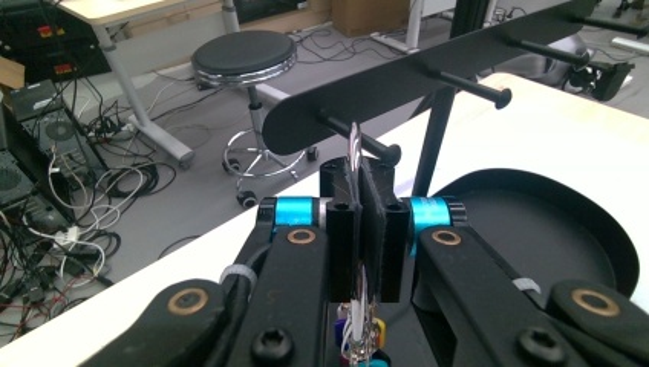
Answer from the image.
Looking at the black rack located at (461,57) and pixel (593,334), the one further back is the black rack located at (461,57).
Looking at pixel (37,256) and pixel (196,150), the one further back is pixel (196,150).
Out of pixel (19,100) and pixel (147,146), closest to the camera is pixel (19,100).
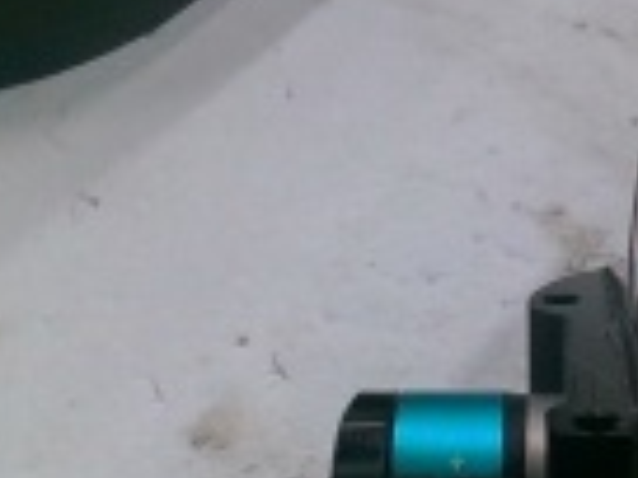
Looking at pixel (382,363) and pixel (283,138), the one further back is pixel (283,138).
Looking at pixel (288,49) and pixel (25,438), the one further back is pixel (288,49).
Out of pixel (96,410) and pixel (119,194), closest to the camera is pixel (96,410).
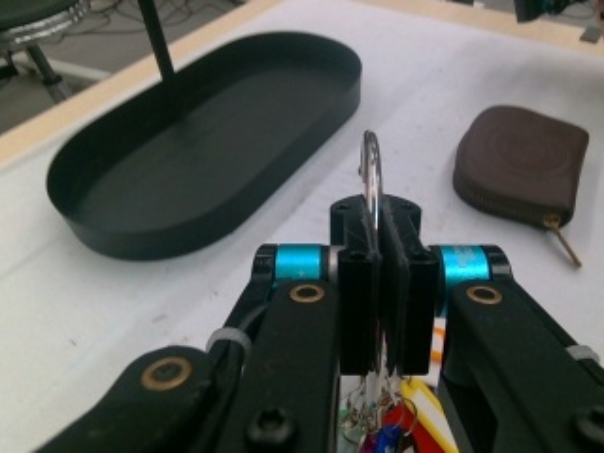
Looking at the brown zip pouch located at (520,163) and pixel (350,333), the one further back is the brown zip pouch located at (520,163).
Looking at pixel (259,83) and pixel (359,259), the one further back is pixel (259,83).
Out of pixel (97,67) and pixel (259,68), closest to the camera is pixel (259,68).
